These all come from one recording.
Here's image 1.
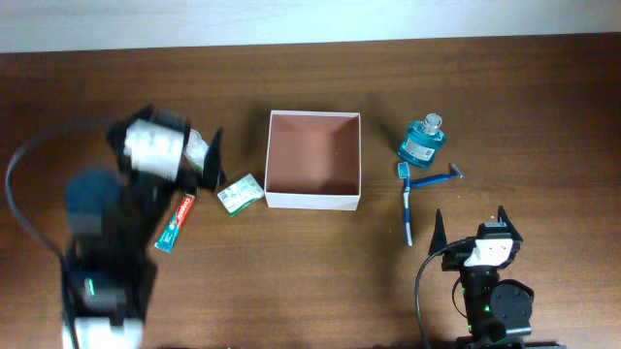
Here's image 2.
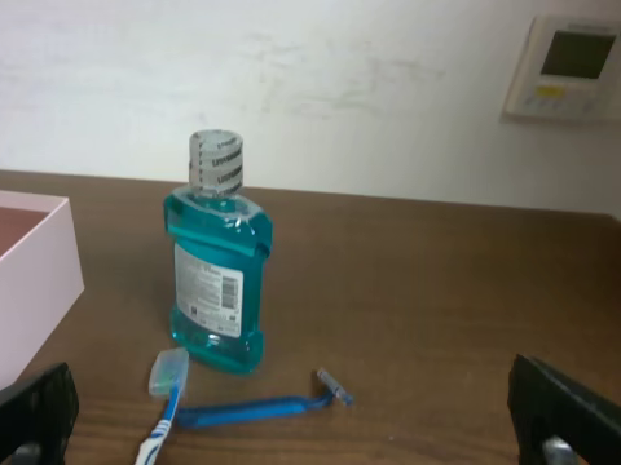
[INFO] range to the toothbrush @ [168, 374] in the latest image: 29.2 centimetres
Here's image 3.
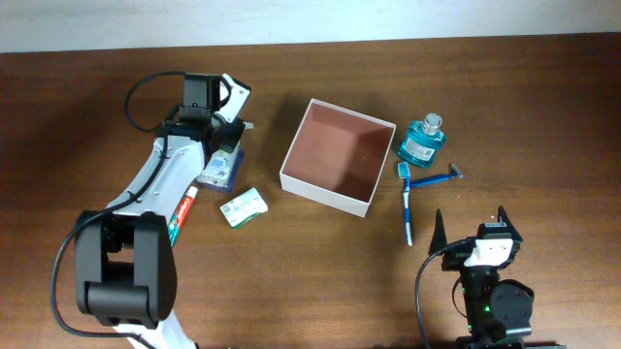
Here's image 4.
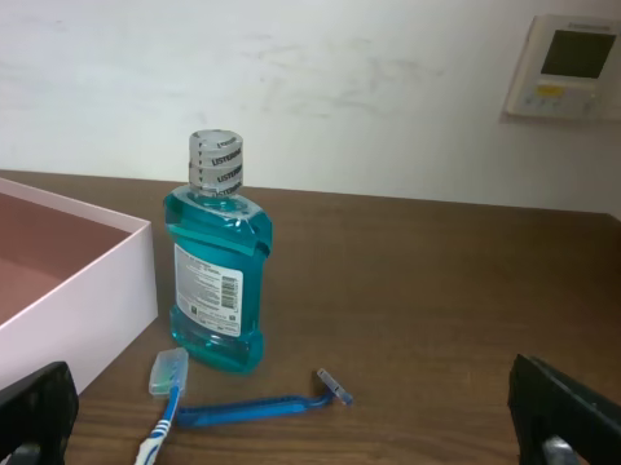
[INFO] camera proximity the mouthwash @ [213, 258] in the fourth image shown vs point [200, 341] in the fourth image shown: the mouthwash @ [213, 258] in the fourth image shown
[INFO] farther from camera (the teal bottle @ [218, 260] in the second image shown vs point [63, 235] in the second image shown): point [63, 235] in the second image shown
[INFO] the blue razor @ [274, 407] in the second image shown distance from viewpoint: 28.4 centimetres
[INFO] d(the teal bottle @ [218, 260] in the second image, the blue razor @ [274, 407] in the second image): 11.0 centimetres
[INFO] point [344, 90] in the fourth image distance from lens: 57.0 centimetres
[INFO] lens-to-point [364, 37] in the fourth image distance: 53.9 centimetres
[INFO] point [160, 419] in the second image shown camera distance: 27.0 centimetres
